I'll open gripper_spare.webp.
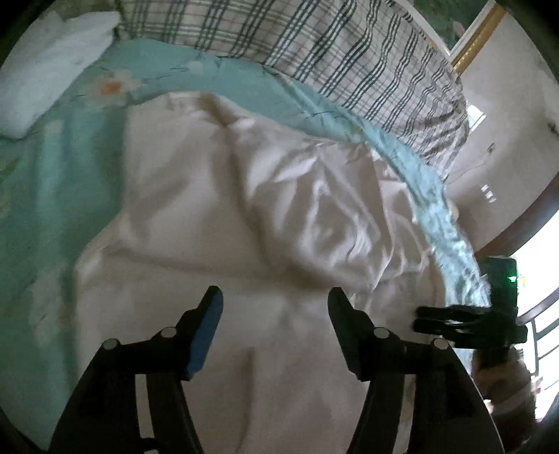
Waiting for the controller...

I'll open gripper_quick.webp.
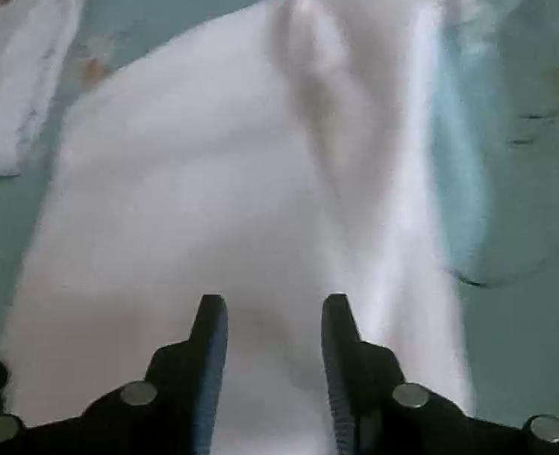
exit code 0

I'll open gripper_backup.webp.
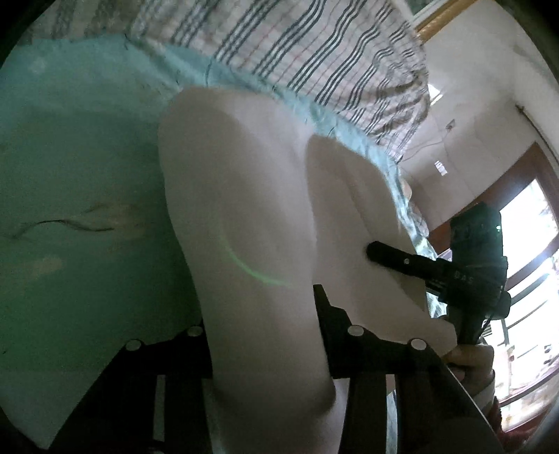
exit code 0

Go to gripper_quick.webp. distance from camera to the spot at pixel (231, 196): 0.205 metres
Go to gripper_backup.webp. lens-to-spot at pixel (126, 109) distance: 0.159 metres
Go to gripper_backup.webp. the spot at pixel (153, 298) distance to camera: 0.135 metres
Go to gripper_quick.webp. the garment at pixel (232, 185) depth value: 0.207 metres
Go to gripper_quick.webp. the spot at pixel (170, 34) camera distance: 0.405 metres
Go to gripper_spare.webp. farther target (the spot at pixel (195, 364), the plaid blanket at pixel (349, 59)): The plaid blanket at pixel (349, 59)
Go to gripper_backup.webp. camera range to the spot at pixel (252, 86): 0.285 metres
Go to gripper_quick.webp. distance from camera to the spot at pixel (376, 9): 0.199 metres
